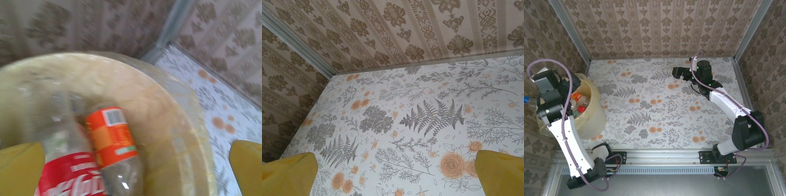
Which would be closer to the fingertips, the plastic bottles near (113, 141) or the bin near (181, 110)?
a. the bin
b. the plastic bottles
a. the bin
